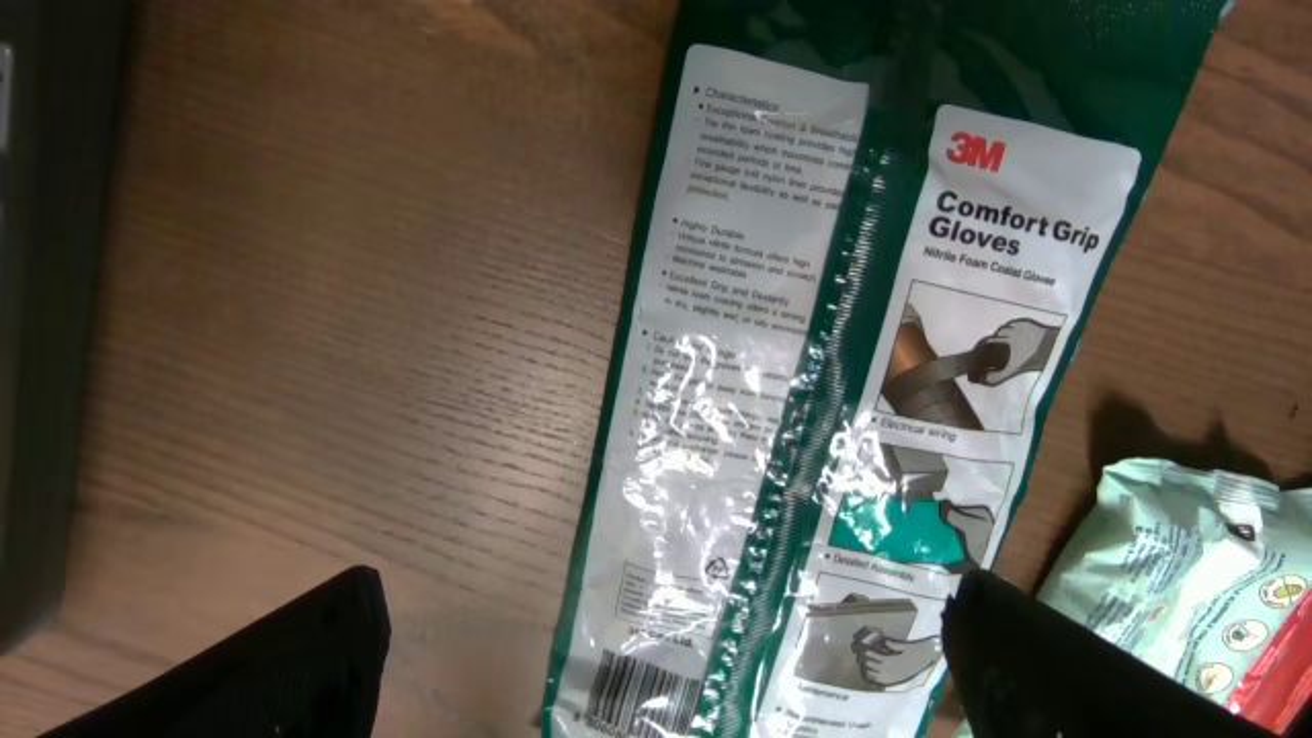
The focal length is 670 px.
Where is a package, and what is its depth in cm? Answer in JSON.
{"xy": [909, 146], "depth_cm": 17.8}
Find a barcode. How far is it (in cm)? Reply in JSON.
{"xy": [644, 698], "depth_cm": 22.8}
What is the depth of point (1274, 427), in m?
0.209
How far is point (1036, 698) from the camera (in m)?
0.072
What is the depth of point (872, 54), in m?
0.175
